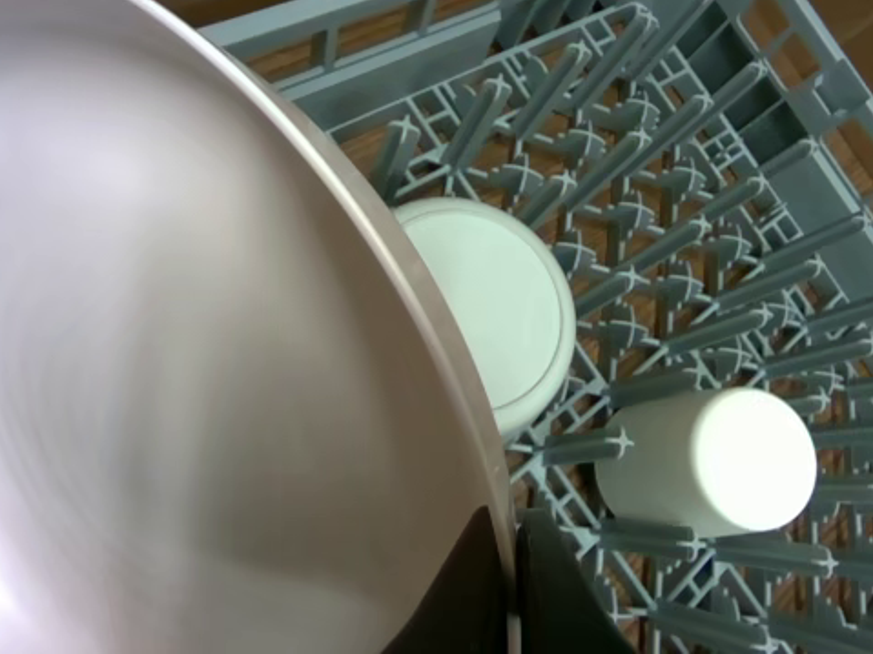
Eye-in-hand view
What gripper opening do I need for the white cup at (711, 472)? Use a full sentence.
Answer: Edge to edge, the white cup at (711, 472) spans 6.0 cm.
